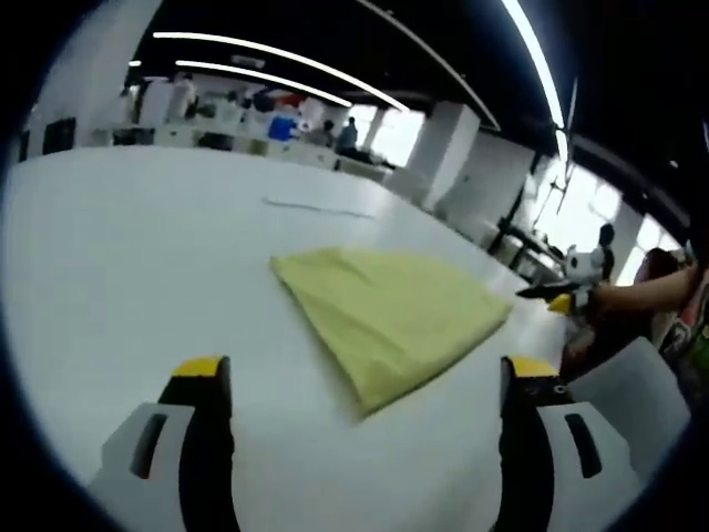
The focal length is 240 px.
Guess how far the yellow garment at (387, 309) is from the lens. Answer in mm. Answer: 273
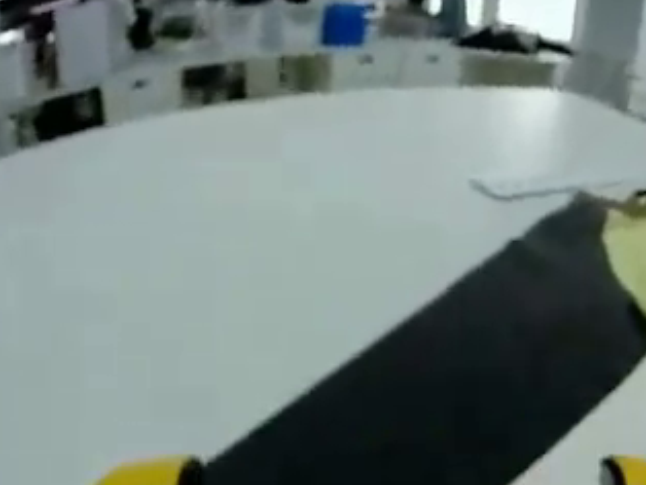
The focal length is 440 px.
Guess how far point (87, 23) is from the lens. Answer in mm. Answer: 1699
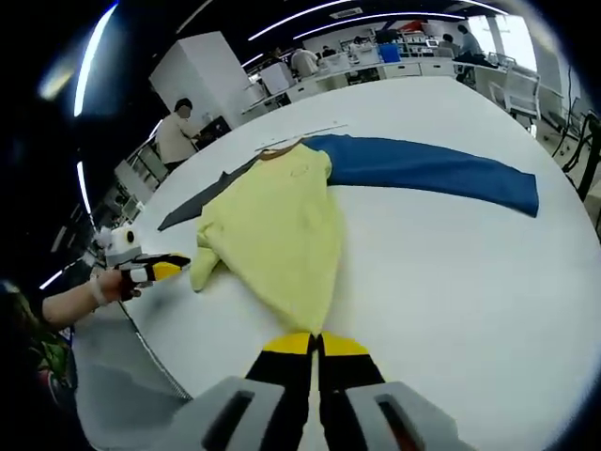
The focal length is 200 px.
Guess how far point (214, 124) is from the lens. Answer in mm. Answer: 2169
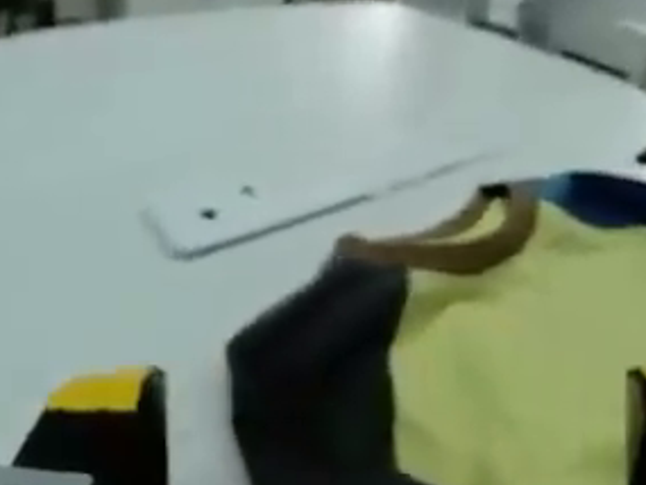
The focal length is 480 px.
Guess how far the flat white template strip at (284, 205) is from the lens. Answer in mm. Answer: 289
